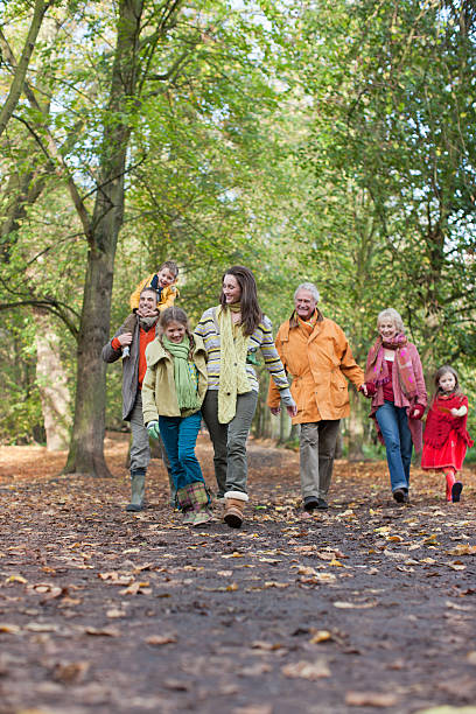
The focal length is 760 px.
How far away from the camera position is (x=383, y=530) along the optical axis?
676 cm

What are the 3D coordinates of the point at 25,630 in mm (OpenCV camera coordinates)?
(-893, 1148, 3168)

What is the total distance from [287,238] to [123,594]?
72.4ft

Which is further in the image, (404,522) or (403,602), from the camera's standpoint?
(404,522)

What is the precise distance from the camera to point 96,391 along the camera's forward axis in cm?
1340

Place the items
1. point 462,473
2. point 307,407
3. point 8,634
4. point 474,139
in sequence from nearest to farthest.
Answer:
point 8,634
point 307,407
point 474,139
point 462,473

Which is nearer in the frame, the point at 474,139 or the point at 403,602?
the point at 403,602

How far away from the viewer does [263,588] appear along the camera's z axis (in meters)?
4.20

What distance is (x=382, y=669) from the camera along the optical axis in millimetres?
2771

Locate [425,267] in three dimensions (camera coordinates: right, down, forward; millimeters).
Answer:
(3606, -1719, 14539)

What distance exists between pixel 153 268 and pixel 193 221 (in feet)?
7.22

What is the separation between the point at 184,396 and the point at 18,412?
2250cm

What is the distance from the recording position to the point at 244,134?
16797 millimetres

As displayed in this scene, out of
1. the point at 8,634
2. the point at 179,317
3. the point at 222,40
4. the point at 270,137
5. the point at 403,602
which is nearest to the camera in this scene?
the point at 8,634

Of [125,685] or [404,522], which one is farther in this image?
[404,522]

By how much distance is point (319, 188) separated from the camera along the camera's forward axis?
21.8 metres

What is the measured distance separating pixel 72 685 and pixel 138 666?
0.30 metres

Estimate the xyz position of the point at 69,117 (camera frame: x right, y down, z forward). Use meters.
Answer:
(-2.77, -3.94, 12.41)

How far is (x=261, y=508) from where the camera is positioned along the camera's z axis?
28.6ft

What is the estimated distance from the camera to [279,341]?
8344 mm

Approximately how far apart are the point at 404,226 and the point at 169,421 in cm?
877

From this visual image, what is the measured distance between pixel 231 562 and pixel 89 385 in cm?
874

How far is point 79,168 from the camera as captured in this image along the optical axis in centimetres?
1234
